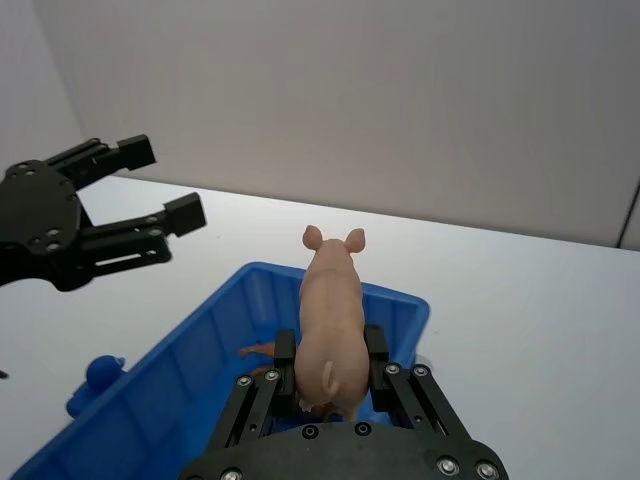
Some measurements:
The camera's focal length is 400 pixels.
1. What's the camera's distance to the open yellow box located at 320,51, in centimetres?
No open yellow box in view, so I can't say.
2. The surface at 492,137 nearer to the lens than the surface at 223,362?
no
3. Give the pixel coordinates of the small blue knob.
101,372
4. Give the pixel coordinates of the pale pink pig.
330,319
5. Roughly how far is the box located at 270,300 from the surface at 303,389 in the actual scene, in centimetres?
Close to 25.5 centimeters.
